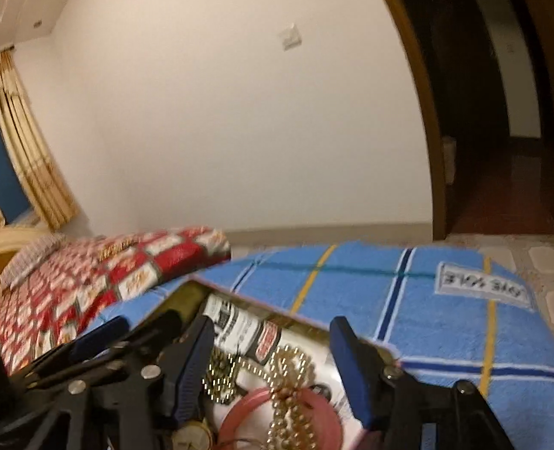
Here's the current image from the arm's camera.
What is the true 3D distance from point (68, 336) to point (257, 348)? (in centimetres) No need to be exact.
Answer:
Roughly 35 centimetres.
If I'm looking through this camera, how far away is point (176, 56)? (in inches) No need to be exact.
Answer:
Roughly 44 inches.
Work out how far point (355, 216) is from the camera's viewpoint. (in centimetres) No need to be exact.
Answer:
Roughly 124 centimetres.
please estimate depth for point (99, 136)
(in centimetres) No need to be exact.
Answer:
Roughly 172 centimetres.
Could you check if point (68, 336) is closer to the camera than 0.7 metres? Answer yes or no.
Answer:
Yes.
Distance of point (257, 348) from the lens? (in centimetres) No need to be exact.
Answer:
Roughly 18 centimetres.
